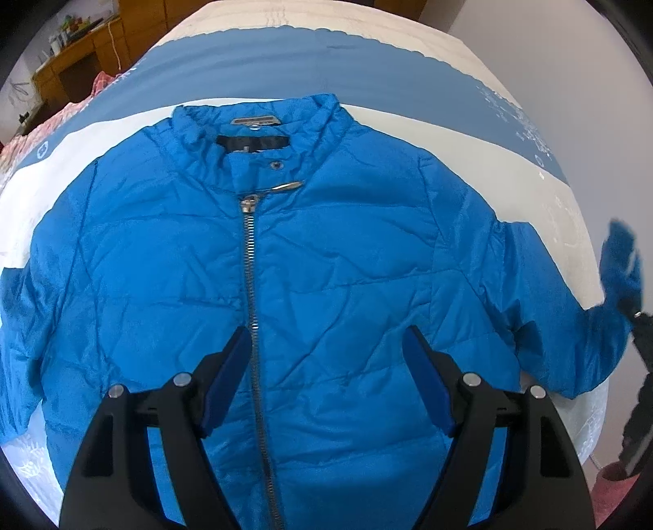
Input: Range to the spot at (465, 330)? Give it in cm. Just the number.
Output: 17.2
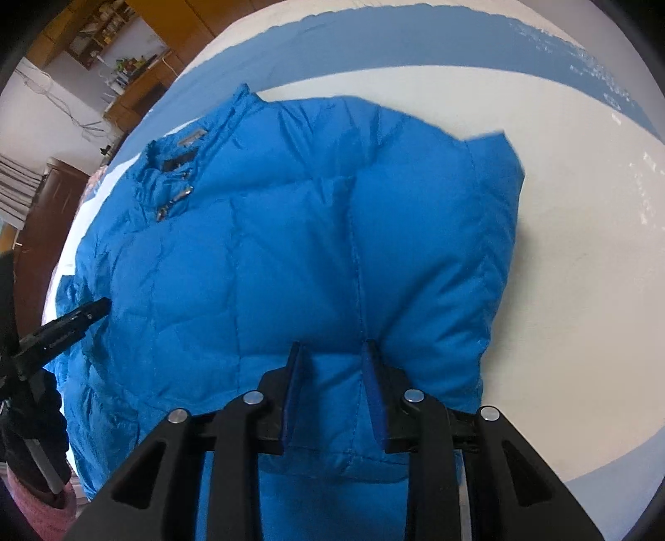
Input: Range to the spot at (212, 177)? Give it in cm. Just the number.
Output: 17.0
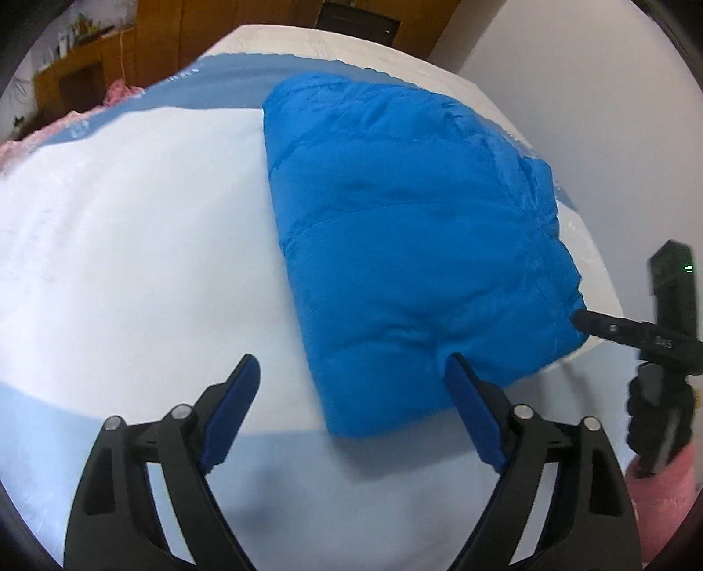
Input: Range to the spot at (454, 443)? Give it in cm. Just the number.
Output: 17.5
